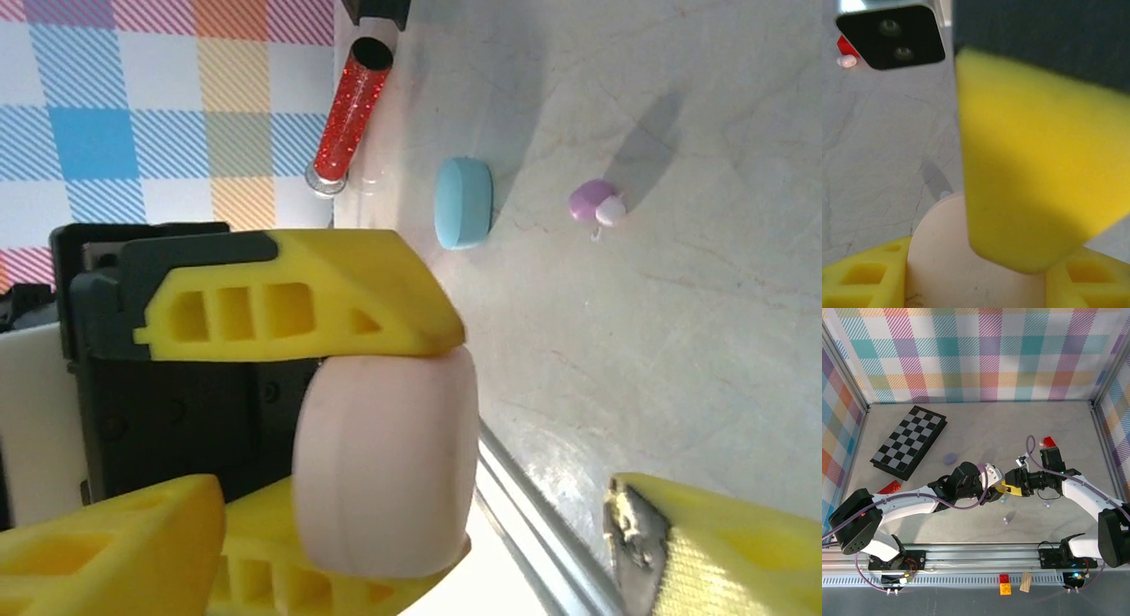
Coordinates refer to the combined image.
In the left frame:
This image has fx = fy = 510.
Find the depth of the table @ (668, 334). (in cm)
The camera is 20.7 centimeters from the table @ (668, 334).
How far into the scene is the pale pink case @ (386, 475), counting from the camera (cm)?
Maybe 8.1 centimeters.
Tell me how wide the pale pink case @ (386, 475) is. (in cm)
3.3 centimeters
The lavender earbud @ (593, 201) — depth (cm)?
It's about 22.4 centimeters away.
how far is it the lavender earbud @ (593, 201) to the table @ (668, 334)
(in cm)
roughly 6.6 centimeters
